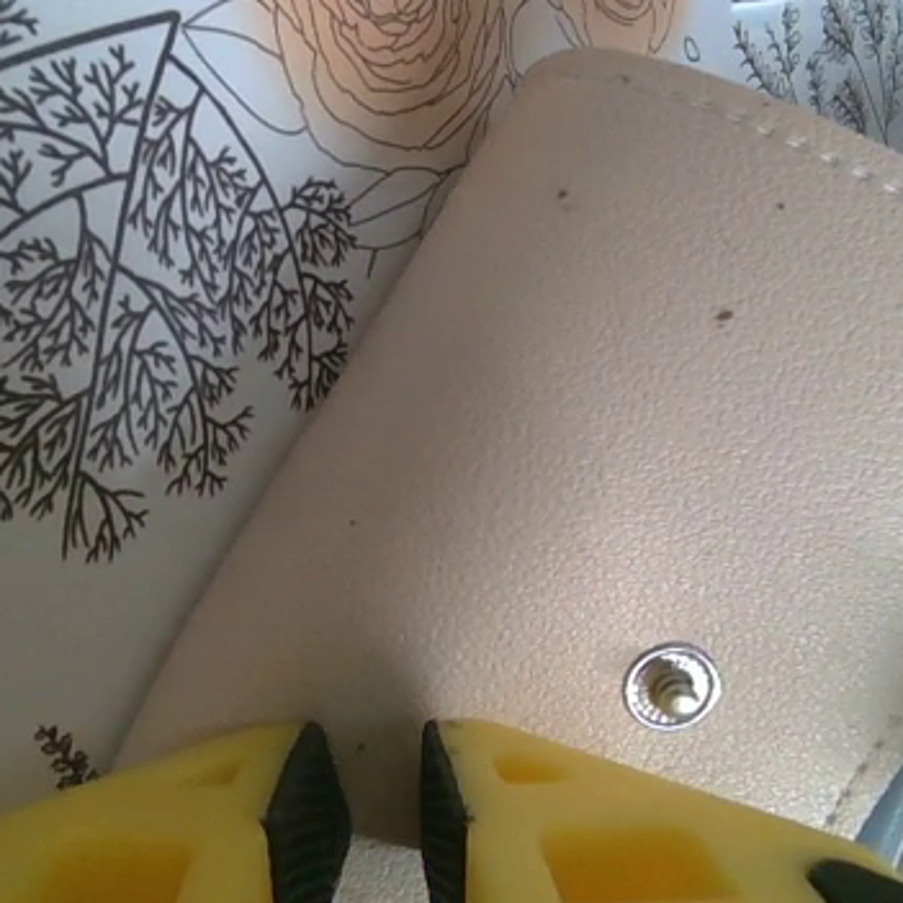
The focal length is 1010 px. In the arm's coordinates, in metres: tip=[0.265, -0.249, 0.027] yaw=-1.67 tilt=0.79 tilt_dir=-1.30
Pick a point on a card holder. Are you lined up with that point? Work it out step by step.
Card holder: pixel (675, 394)
Going straight down, the gripper lands at: (367, 761)
Gap right in the picture ≈ 0.023 m
Gap up in the picture ≈ 0.034 m
Picture right, in the arm's axes = (cos(yaw), sin(yaw)) = (cos(-1.67), sin(-1.67)) = (-0.099, -0.995)
Picture up, in the arm's axes = (-sin(yaw), cos(yaw)) = (0.995, -0.099)
Move = gap right · picture right + gap up · picture up = 0.023 · (-0.099, -0.995) + 0.034 · (0.995, -0.099) = (0.032, -0.026) m
New position = tip + move = (0.265, -0.249) + (0.032, -0.026) = (0.297, -0.275) m
Distance to move = √(0.032² + (-0.026)²) = 0.041 m
Lined up (within 0.02 m)? 0.041 ≥ 0.02, so no
